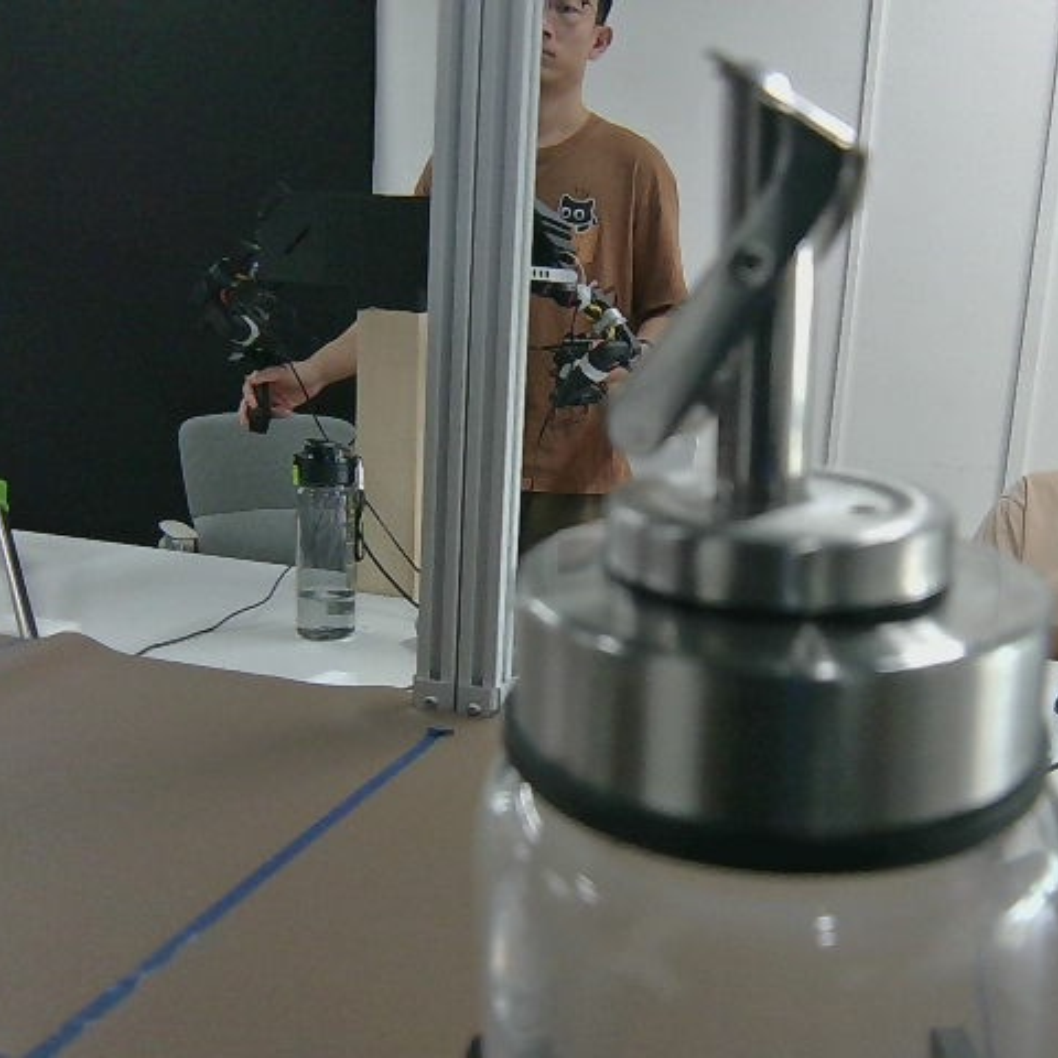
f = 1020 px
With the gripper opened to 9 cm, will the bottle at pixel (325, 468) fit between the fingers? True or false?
true
